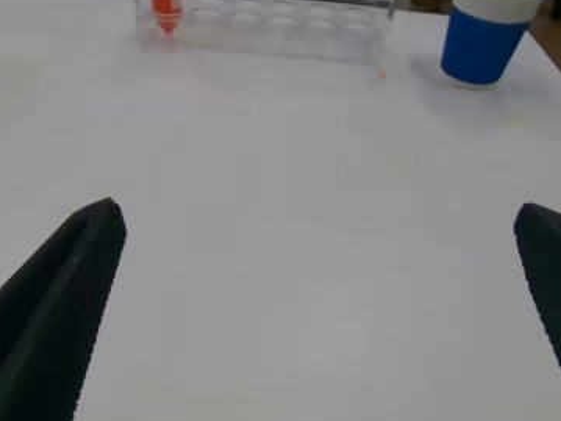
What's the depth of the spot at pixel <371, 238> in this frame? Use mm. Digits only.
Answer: 331
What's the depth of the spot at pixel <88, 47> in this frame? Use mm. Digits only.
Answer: 499
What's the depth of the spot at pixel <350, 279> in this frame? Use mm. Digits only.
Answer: 303
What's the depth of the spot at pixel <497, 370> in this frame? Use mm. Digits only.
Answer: 264
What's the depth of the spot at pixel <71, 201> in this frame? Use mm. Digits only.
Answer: 334
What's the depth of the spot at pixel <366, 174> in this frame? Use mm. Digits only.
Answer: 383
